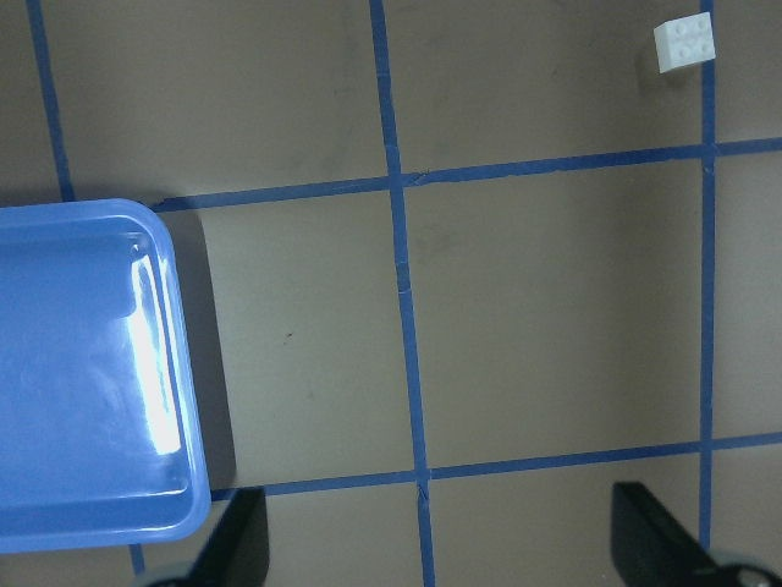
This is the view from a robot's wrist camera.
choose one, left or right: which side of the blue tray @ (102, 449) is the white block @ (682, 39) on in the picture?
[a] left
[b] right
[b]
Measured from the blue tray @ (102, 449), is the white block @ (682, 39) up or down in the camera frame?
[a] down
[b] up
[b]
